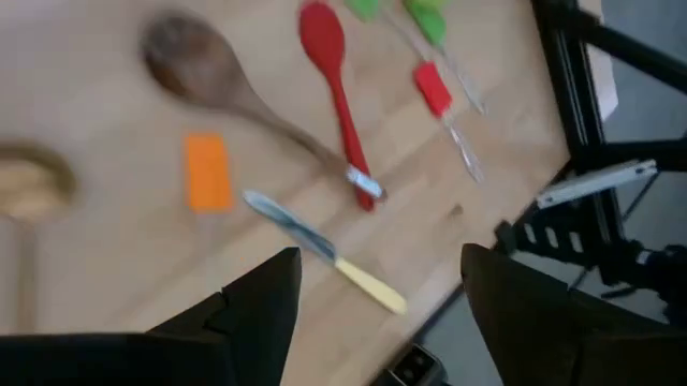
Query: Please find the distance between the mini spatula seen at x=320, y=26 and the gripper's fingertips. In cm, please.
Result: I'd put it at 25.7 cm.
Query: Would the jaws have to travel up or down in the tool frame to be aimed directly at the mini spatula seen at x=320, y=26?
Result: Move the gripper up.
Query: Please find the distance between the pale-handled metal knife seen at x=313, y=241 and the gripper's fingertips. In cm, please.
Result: I'd put it at 21.7 cm.
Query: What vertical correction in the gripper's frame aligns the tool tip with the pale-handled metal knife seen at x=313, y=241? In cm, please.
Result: The gripper should go 9.4 cm down.
